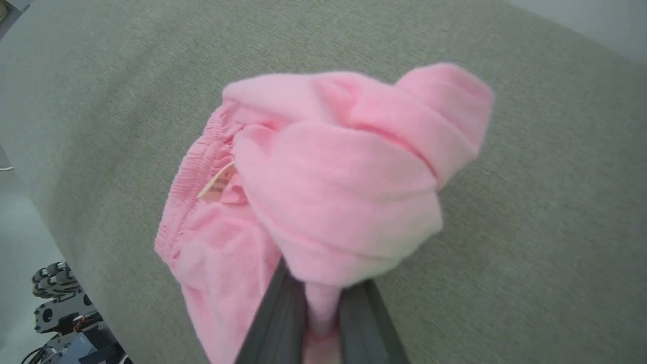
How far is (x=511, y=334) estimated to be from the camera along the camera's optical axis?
15.2cm

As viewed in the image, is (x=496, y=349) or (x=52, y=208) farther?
(x=52, y=208)

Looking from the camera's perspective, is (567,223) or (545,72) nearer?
(567,223)

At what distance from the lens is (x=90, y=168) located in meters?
0.249

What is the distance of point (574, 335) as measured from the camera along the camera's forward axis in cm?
14.6

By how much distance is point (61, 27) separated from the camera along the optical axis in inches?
12.14

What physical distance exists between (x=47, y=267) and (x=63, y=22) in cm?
42.4

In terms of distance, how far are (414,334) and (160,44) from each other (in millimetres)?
359

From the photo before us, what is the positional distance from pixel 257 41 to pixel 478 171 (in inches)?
9.23

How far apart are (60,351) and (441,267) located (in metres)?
0.674

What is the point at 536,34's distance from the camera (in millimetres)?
219

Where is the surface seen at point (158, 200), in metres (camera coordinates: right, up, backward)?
(-0.145, -0.017, -0.219)

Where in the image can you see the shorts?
(334, 182)

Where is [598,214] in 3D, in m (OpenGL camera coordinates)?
(0.191, -0.023, -0.162)

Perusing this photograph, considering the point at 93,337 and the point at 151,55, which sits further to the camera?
the point at 93,337

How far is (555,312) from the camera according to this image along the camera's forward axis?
0.150 metres

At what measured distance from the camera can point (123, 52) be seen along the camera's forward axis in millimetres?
271

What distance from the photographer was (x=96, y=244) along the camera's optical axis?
0.235 m
